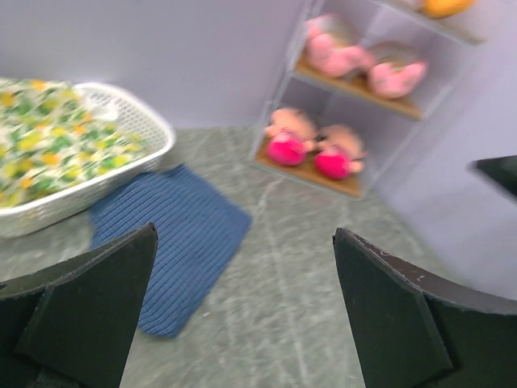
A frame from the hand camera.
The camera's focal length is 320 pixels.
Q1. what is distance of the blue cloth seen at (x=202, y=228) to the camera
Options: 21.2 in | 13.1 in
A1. 21.2 in

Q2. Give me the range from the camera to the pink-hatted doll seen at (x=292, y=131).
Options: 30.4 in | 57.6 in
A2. 30.4 in

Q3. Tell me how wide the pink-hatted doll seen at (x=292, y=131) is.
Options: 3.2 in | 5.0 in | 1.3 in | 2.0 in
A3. 5.0 in

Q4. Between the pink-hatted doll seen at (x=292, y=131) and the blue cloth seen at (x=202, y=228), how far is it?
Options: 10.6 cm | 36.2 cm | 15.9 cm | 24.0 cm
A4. 36.2 cm

